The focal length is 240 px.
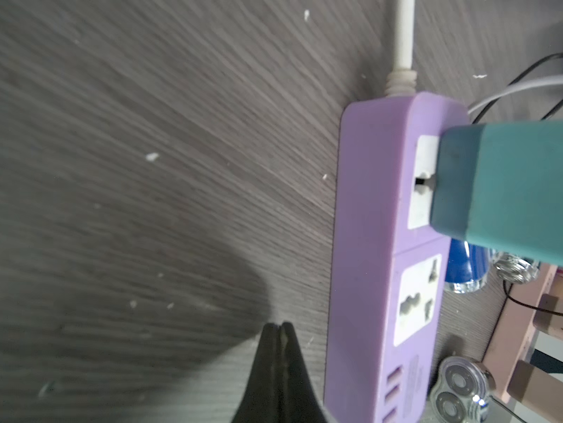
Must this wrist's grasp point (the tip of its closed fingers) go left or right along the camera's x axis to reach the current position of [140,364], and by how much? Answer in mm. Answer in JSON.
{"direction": "left", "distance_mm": 41}

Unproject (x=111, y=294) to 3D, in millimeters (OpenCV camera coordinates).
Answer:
(-48, 22, 66)

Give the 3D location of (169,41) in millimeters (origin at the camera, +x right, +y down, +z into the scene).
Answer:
(-30, -43, 61)

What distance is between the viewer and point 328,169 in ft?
0.339

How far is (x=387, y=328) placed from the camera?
0.318 ft

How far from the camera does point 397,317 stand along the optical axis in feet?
0.328

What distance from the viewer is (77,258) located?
59 millimetres

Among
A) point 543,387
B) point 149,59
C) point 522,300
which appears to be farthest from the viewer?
point 522,300

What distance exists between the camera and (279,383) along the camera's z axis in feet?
0.222

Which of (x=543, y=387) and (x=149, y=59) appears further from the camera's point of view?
(x=543, y=387)

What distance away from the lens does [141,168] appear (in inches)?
2.51

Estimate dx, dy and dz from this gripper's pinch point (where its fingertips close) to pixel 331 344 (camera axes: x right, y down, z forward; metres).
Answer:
(0.028, 0.015, 0.025)

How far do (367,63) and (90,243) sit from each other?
0.121 m

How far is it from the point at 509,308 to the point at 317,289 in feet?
1.169

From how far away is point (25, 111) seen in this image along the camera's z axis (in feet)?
0.161

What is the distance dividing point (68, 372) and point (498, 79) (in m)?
0.299

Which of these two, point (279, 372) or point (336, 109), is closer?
point (279, 372)

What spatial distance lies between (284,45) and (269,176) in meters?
0.043

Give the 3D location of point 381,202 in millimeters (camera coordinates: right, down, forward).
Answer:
(38, -3, 91)

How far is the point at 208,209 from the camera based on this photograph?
77mm

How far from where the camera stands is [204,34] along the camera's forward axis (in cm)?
6.6

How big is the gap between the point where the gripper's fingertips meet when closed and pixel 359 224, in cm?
5.6

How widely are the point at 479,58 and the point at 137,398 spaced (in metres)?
0.258

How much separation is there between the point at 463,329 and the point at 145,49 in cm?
32.6

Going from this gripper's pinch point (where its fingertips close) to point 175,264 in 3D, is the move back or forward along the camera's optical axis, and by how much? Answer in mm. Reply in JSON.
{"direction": "back", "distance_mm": 23}

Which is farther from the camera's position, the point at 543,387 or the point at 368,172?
the point at 543,387

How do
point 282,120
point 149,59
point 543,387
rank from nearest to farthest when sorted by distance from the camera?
1. point 149,59
2. point 282,120
3. point 543,387
